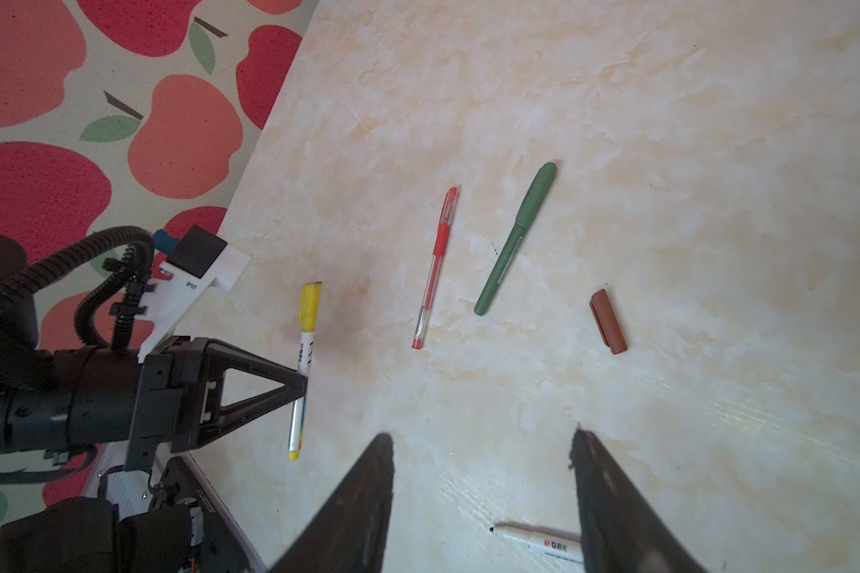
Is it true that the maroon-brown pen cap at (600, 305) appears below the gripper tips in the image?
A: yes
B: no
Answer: B
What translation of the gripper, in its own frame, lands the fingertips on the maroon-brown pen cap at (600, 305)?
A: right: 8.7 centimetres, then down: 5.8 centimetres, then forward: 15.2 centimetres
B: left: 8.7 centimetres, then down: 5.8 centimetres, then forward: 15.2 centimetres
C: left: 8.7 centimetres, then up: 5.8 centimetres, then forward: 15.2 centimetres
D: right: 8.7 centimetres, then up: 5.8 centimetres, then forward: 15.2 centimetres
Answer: A
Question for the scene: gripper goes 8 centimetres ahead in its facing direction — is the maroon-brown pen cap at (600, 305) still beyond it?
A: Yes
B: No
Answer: A
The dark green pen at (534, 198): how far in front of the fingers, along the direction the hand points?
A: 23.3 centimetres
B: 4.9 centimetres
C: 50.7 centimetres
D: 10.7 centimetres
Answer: A
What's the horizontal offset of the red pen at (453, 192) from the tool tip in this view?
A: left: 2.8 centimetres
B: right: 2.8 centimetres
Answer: A
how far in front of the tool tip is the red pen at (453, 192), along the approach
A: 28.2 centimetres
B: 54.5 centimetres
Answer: A
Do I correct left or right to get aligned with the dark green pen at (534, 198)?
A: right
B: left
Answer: A
